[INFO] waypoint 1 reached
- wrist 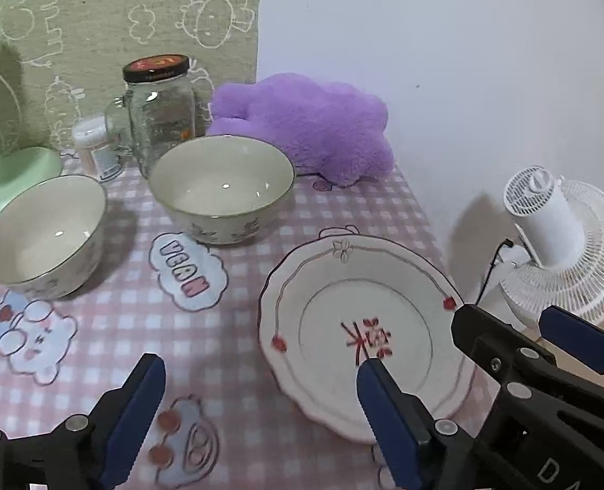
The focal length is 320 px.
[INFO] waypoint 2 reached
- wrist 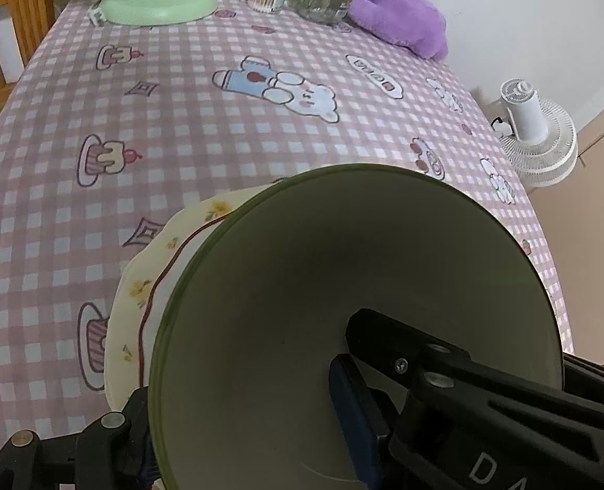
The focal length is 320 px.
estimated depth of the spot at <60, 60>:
24 centimetres
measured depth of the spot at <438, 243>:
11 centimetres
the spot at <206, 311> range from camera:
7 centimetres
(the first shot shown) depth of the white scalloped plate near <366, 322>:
25 centimetres
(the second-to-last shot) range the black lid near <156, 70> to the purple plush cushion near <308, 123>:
17 centimetres
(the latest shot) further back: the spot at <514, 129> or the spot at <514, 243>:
The spot at <514, 129>
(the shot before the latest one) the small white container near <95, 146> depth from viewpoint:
30 centimetres
